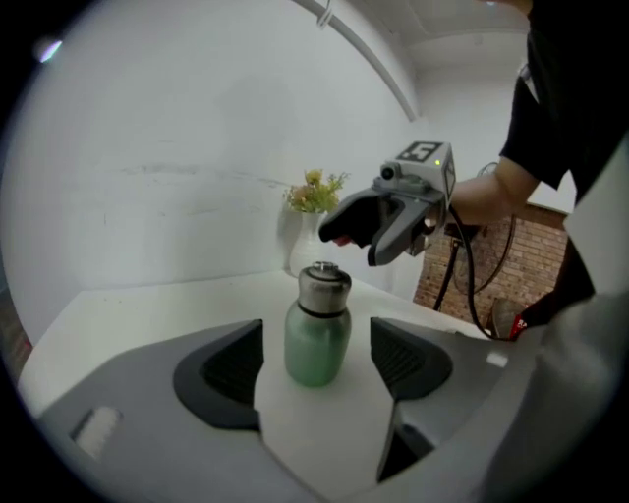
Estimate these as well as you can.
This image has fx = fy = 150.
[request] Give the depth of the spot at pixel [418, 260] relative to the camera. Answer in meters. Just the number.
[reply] 1.362
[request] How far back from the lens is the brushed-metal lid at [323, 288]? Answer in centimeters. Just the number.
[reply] 11.9
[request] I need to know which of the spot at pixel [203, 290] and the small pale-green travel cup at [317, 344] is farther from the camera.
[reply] spot at pixel [203, 290]
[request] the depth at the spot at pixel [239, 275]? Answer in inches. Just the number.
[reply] 16.5
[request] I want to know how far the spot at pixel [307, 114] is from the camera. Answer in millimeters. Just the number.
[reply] 422
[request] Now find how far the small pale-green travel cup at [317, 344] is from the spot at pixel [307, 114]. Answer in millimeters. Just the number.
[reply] 652
